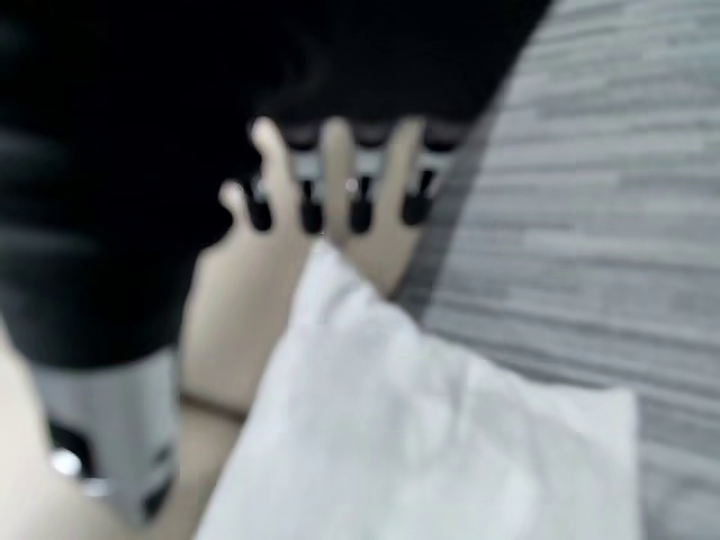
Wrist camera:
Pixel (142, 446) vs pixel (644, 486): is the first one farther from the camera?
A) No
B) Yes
A
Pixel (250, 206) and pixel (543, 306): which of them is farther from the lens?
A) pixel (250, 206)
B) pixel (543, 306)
B
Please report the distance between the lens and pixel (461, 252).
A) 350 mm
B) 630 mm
B
